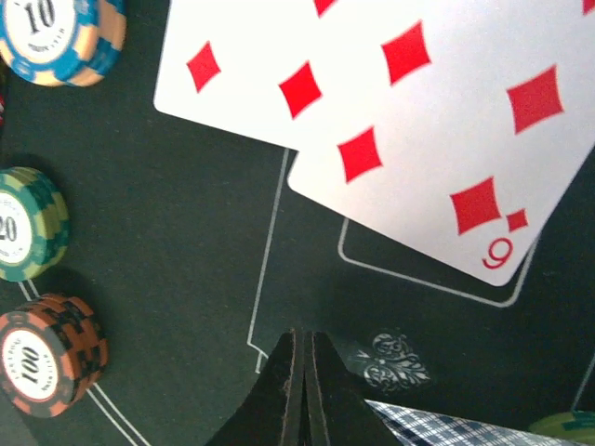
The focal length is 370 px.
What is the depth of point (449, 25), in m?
0.083
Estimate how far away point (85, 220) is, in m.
0.129
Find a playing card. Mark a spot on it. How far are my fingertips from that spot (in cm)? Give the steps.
Where the fingertips would meet: at (304, 350), depth ≈ 9.6 cm
Playing card: at (468, 155), depth ≈ 8.6 cm
Forward = object depth − fingertip depth = 8.6 − 9.6 = -1.0 cm
Right of the fingertips ≈ 3.9 cm
Down from the fingertips ≈ -5.0 cm
Distance = √(forward² + right² + down²) = √((-1.0)² + 3.9² + (-5.0)²) = 6.4 cm
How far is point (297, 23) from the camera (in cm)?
9.4
